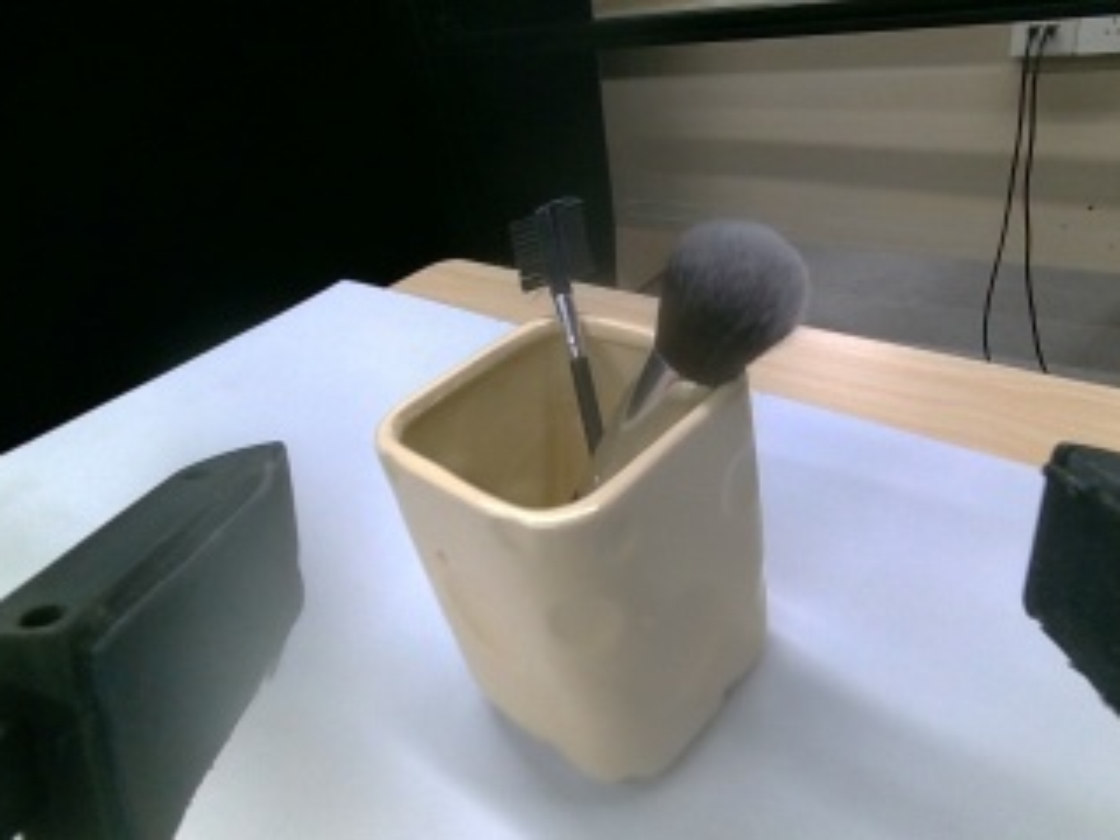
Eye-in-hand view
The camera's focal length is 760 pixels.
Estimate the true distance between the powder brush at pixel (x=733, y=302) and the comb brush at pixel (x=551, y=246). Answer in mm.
The comb brush at pixel (x=551, y=246) lies at a distance from the powder brush at pixel (x=733, y=302) of about 78 millimeters.

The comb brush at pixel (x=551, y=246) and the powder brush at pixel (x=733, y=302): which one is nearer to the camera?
Of the comb brush at pixel (x=551, y=246) and the powder brush at pixel (x=733, y=302), the lower depth value goes to the powder brush.

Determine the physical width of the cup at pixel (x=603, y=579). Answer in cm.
The breadth of the cup at pixel (x=603, y=579) is about 9.9 centimeters.

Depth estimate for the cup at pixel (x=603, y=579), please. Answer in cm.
The range from the camera to the cup at pixel (x=603, y=579) is 17.2 centimeters.

